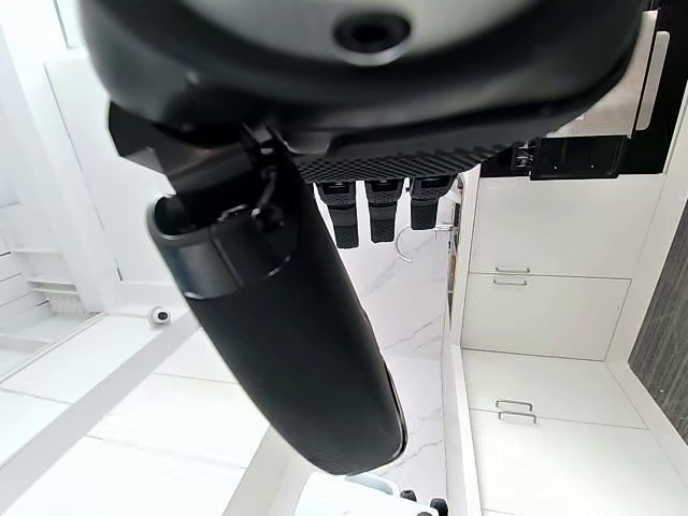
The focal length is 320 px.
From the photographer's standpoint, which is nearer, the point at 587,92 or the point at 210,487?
the point at 587,92

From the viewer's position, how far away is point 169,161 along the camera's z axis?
0.060 meters

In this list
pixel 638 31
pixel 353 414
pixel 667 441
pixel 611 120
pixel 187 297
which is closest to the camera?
pixel 638 31

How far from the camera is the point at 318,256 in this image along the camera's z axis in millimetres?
77

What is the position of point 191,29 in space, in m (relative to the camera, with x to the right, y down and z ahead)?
(-0.020, -0.032, 0.044)

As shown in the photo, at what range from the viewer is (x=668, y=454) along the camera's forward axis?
1.049 meters

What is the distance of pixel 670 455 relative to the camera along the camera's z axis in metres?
1.045

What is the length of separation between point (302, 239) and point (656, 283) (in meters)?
1.691

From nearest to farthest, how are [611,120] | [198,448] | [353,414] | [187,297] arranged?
[187,297] → [353,414] → [611,120] → [198,448]

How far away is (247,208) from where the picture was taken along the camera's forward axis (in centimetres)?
6.5

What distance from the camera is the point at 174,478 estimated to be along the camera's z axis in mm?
1283

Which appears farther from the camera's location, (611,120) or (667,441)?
(667,441)

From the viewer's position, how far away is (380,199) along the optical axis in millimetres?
163

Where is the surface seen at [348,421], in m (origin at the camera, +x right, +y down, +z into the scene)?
(0.002, 0.045, 0.094)

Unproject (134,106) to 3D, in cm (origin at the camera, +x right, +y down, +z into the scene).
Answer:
(-3.4, -2.6, 5.2)

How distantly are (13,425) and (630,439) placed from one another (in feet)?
8.441

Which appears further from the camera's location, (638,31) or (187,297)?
(187,297)

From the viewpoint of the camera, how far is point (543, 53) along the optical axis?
4.6 cm

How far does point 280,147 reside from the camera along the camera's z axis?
6.5cm

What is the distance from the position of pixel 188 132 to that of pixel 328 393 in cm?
6.9

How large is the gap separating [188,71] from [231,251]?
0.031m

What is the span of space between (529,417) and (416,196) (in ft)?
4.611

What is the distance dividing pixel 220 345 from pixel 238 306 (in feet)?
0.052
